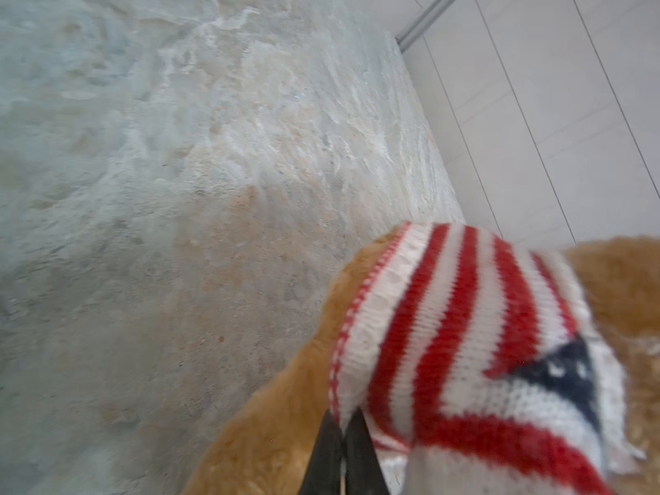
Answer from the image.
Input: Which is at a greater distance from the camera, the point at (320, 248) or the point at (274, 279)?
Output: point at (320, 248)
Input: Which is at a greater distance from the camera, the point at (206, 58) or the point at (520, 32)?
Output: point at (520, 32)
Input: Which is at a greater distance from the camera, the point at (20, 434) or the point at (503, 51)?
Output: point at (503, 51)
Input: The point at (385, 191) — depth? Answer in millimetres. Number only.
Output: 427
Input: How far does the point at (20, 434) sit from the point at (274, 279)? Answer in millimetres. Number only.
Output: 158
Input: The point at (320, 248) and the point at (520, 32): distance? Answer in millimetres. Number only.
Output: 658
